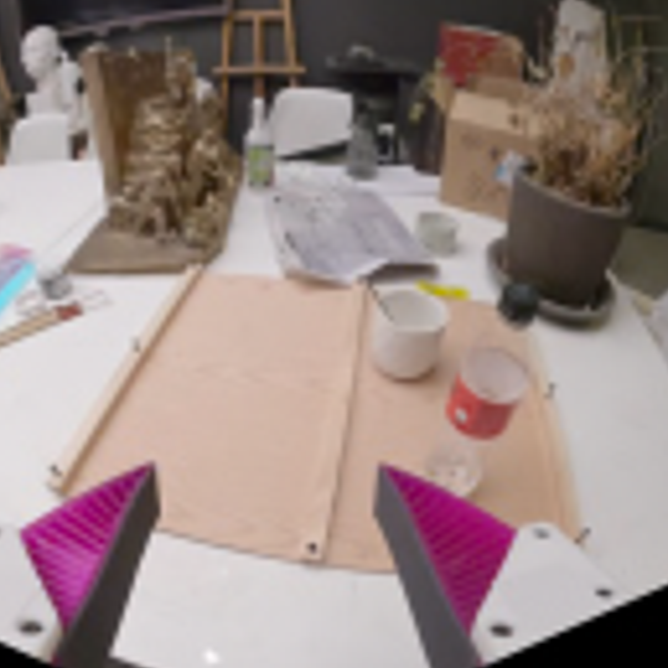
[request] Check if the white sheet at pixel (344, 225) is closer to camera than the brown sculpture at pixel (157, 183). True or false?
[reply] false
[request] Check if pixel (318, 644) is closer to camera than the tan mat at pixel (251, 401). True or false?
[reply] true
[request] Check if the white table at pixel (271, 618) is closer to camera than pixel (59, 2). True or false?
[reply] true
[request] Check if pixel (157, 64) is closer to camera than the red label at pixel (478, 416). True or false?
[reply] false
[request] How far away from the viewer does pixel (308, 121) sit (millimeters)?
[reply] about 1836 millimeters
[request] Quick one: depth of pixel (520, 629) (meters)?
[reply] about 0.067 meters
